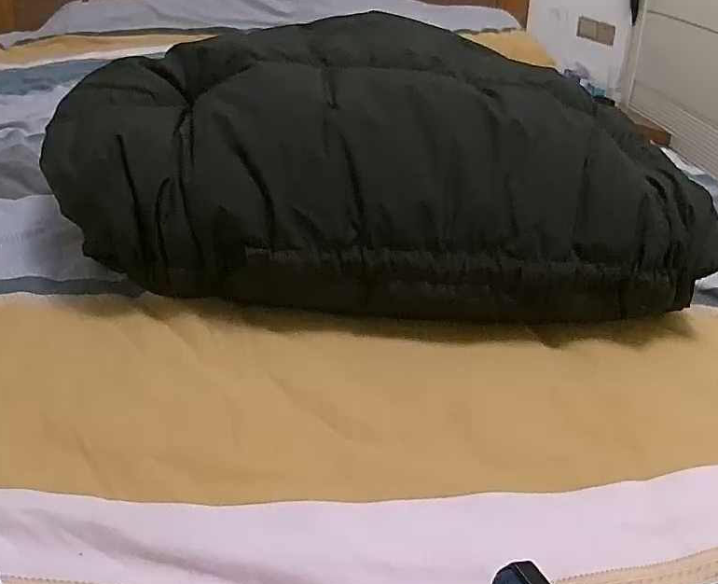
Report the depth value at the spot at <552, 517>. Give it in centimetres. 26.0 centimetres
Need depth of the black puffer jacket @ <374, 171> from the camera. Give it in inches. 13.5 inches
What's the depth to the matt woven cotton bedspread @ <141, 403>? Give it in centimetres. 28.7 centimetres
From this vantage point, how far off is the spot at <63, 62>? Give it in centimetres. 115.4 centimetres
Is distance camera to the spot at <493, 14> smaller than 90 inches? yes
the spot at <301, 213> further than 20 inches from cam no
